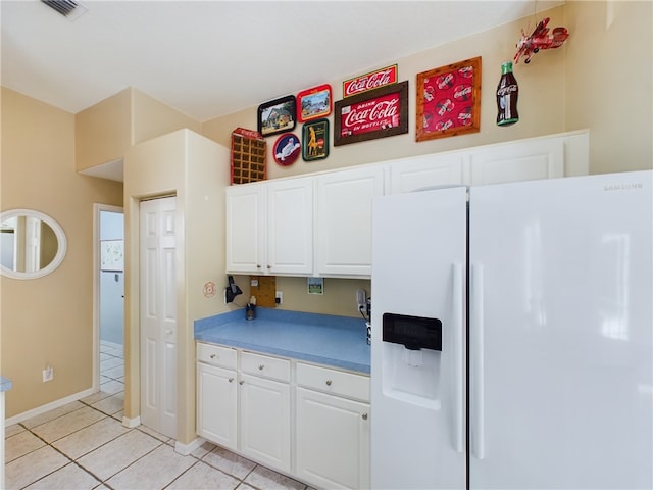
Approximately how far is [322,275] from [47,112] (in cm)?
313

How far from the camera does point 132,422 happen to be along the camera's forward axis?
2.39 metres

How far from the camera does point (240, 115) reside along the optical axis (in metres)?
2.83

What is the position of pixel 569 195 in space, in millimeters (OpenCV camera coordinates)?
(760, -154, 875)

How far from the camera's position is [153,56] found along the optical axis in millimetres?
2094

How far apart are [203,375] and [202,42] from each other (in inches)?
94.1

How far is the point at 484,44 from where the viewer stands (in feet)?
6.11

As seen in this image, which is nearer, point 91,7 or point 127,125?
point 91,7

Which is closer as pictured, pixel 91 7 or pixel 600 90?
pixel 600 90

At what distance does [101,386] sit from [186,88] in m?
3.31

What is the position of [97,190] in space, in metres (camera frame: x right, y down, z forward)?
(-2.52, -0.60, 3.09)

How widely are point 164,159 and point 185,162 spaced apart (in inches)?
9.7

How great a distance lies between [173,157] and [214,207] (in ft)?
1.55

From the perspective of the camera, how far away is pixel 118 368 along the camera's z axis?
3.67 m

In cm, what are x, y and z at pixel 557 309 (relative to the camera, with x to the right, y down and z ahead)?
(72, 20, 88)

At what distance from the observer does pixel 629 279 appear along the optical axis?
2.64 feet

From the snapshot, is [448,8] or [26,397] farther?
[26,397]

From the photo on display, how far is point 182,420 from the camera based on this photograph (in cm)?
209

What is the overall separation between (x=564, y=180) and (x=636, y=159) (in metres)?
0.51

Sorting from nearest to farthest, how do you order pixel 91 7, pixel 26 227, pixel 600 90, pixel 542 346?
1. pixel 542 346
2. pixel 600 90
3. pixel 91 7
4. pixel 26 227

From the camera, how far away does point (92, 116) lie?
9.02 feet

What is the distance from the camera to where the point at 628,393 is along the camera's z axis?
798 mm

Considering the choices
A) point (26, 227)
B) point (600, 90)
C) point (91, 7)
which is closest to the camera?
point (600, 90)
